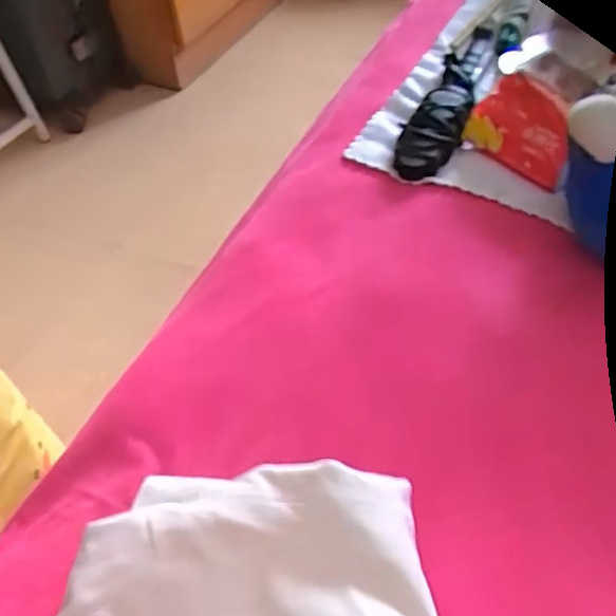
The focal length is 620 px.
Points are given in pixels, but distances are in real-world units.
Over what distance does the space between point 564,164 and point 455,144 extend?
117mm

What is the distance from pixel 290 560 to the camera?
0.361 m

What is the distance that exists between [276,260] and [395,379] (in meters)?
0.168

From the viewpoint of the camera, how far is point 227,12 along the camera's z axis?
5.508 feet

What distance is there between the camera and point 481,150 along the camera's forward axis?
0.634 metres

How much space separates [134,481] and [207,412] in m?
0.074

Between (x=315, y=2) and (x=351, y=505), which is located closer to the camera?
(x=351, y=505)

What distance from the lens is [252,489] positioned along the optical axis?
1.256 feet

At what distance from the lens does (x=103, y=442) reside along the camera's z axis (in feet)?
1.625

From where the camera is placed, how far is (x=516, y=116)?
23.50 inches

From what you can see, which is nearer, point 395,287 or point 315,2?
point 395,287

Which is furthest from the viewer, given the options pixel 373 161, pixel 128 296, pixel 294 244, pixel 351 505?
pixel 128 296

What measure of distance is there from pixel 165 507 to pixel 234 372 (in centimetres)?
14.1

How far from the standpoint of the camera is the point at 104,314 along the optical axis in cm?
147.9

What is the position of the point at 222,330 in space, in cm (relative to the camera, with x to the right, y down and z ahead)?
(-7.4, 1.9, 53.5)

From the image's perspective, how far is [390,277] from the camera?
0.536m

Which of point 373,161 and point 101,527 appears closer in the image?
point 101,527

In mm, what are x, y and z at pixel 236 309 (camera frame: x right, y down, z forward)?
(-64, 1, 549)

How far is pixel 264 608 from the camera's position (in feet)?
1.159

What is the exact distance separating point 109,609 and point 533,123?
0.531 meters

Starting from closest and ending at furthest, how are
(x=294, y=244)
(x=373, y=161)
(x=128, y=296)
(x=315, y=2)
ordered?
(x=294, y=244) < (x=373, y=161) < (x=128, y=296) < (x=315, y=2)

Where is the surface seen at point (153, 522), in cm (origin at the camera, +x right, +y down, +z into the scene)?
(-9.5, 13.2, 38.1)

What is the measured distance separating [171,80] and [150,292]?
565mm
